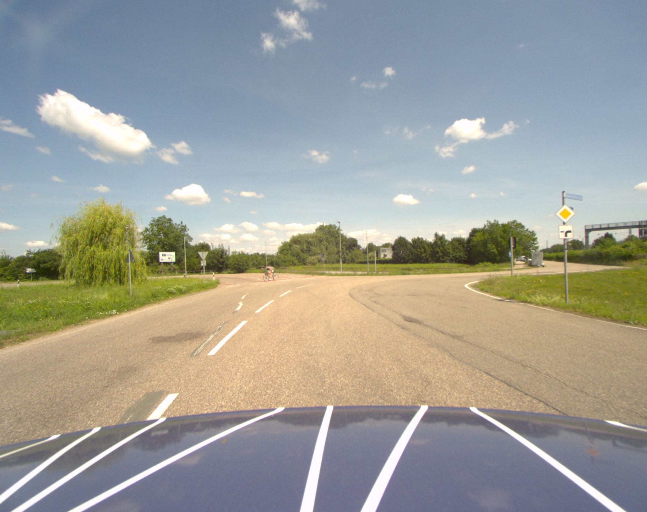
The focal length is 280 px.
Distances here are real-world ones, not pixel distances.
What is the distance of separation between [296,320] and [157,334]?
3.71m

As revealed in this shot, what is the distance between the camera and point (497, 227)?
56664 millimetres

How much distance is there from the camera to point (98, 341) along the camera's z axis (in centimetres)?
705

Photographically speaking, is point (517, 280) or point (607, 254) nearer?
point (517, 280)

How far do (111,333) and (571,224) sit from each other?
1394 centimetres

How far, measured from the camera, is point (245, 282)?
31265mm

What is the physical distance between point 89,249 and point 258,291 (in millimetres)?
21254

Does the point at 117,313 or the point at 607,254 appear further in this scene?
the point at 607,254

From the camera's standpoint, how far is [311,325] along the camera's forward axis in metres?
7.38

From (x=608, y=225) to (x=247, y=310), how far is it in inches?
3736

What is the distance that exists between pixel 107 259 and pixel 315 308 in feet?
93.8

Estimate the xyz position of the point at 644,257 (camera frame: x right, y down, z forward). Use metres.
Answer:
(39.58, 0.22, 33.32)

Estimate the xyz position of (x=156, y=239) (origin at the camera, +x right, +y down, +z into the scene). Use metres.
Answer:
(-41.18, -3.81, 70.27)

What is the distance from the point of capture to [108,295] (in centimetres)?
1379

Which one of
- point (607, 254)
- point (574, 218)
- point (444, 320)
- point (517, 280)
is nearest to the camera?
point (444, 320)

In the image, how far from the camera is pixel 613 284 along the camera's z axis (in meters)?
13.5

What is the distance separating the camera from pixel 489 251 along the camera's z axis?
58446mm

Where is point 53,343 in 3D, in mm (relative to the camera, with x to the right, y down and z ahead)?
(-6802, 2218, 7152)

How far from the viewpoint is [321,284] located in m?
21.0

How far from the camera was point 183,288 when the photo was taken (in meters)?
18.7

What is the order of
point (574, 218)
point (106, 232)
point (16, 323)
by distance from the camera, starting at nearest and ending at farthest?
point (574, 218), point (16, 323), point (106, 232)

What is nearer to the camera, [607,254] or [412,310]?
[412,310]

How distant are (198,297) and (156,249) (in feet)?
207
